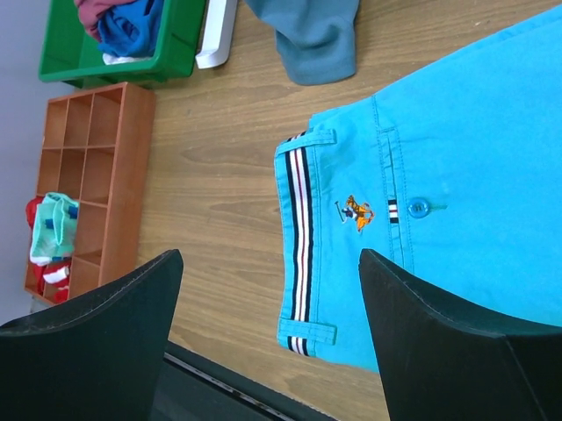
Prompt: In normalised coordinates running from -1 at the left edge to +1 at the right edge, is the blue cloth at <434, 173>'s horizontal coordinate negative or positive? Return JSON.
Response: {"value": "positive"}

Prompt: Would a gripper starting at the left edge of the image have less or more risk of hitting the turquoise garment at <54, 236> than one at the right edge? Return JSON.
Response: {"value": "more"}

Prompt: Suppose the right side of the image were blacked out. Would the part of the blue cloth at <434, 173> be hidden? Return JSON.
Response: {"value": "yes"}

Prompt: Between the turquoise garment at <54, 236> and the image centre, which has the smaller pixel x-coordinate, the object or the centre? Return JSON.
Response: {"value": "the object"}

